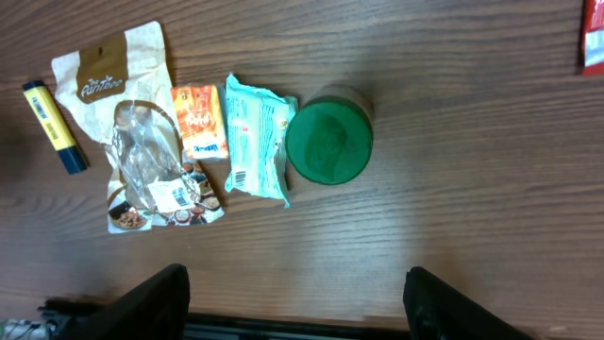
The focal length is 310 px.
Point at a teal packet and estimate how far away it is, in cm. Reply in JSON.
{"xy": [260, 112], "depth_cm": 29.0}
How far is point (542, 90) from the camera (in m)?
0.26
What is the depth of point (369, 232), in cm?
34.6
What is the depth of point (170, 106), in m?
0.33
